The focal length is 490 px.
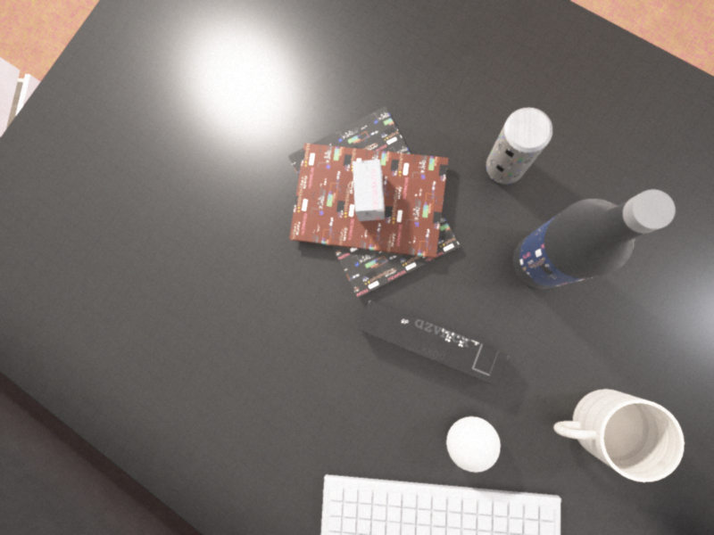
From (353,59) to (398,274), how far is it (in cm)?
32.8

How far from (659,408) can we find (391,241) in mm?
368

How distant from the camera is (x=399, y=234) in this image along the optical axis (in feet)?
2.161

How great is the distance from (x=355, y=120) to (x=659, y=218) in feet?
1.478

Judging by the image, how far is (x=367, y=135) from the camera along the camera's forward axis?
69.1cm

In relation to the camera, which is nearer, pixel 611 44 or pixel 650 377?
pixel 650 377

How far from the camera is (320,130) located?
0.713 meters

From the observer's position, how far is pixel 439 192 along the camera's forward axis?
2.165 ft

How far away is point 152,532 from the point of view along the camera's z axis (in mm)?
707

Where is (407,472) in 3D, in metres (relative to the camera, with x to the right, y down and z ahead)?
(0.067, 0.271, 0.647)

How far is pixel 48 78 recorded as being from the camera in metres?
0.766

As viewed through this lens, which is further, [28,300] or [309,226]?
[28,300]

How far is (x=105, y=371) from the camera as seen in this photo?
0.702 meters

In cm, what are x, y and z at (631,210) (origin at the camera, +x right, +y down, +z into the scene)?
(20.7, -4.3, 36.7)

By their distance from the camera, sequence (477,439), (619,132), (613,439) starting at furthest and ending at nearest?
1. (619,132)
2. (613,439)
3. (477,439)

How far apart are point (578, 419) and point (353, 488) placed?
0.300 metres

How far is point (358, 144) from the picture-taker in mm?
690
